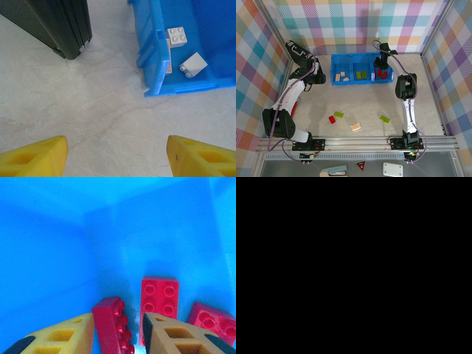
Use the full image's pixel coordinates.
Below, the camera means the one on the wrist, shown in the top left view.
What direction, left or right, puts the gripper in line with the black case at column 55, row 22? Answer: Should be left.
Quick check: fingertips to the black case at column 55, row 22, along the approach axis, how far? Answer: Approximately 3.8 in.
